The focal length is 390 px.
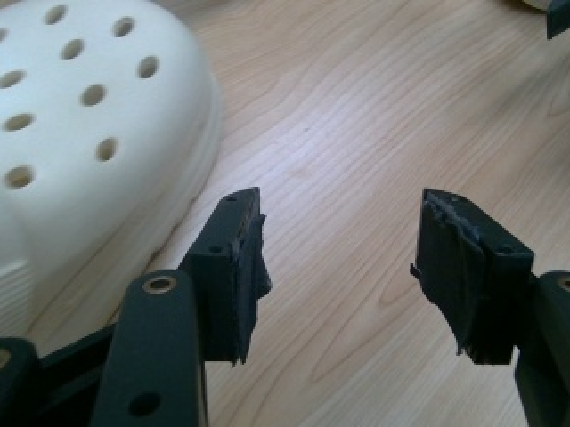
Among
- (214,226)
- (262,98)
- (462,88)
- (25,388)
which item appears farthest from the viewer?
(462,88)

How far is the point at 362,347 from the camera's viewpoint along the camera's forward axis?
0.18 m

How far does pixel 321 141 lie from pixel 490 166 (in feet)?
0.35

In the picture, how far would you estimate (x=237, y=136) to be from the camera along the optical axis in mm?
209

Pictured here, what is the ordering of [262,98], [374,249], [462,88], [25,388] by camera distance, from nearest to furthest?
[25,388]
[374,249]
[262,98]
[462,88]

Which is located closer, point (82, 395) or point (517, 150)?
point (82, 395)

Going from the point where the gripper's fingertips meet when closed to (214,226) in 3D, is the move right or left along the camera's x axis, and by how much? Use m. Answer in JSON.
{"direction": "left", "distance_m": 0.031}

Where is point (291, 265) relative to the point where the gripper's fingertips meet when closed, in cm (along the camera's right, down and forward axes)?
(-1.2, 2.4, 7.7)

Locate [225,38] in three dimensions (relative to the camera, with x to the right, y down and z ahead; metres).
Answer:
(-0.035, -0.104, 0.231)

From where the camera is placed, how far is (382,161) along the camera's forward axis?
0.716 ft

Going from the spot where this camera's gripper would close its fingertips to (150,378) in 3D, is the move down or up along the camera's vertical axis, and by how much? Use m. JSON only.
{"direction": "down", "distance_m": 0.022}

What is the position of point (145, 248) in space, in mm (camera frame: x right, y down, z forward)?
(-62, 15, 174)

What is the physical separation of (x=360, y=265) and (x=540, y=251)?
0.364 feet

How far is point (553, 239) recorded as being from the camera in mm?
219

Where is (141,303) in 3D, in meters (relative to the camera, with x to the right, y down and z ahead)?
(-0.026, 0.016, 0.072)

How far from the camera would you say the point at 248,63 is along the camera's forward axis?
0.23 metres

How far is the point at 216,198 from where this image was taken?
0.638 feet

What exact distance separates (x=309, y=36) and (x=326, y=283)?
0.512ft

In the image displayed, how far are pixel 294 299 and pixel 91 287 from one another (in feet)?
0.28

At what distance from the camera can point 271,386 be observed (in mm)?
168

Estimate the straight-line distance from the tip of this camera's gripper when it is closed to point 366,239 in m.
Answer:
0.09

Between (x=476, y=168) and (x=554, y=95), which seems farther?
(x=554, y=95)

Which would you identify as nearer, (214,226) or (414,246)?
(214,226)

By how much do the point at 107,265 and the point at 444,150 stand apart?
0.19 meters

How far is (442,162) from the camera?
0.23 metres

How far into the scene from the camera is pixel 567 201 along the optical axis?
0.23m

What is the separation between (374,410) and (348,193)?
10.6 centimetres
